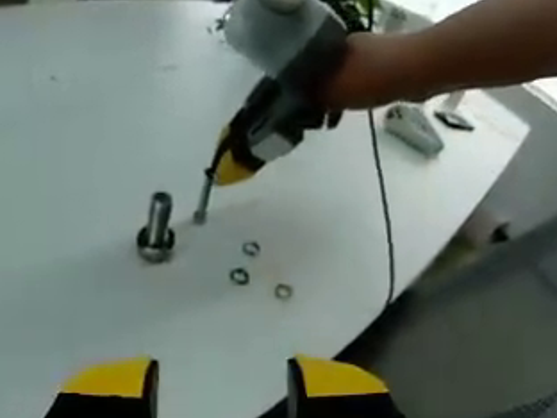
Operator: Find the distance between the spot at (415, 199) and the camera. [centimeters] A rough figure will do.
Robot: 58
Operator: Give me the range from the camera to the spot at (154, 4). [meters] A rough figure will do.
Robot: 1.07
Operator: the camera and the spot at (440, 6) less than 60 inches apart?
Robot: No
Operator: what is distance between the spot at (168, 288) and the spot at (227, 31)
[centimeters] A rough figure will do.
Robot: 22
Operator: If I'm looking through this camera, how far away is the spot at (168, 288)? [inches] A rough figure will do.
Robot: 13
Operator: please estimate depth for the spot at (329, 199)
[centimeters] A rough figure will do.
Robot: 50
